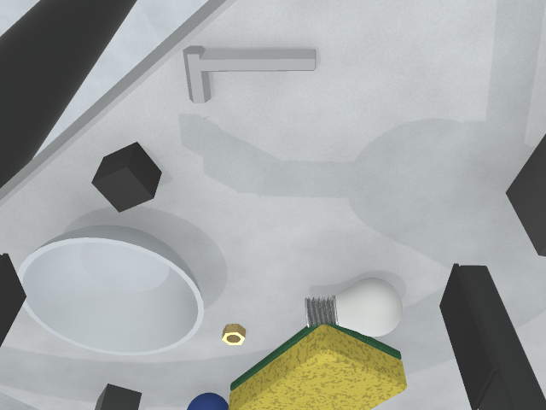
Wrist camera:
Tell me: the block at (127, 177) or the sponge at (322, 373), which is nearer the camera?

block

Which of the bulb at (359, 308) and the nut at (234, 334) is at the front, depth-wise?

bulb

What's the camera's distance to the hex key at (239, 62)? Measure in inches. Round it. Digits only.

8

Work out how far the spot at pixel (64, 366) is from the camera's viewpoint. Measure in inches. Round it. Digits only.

14

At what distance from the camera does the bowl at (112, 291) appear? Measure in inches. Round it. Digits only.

11

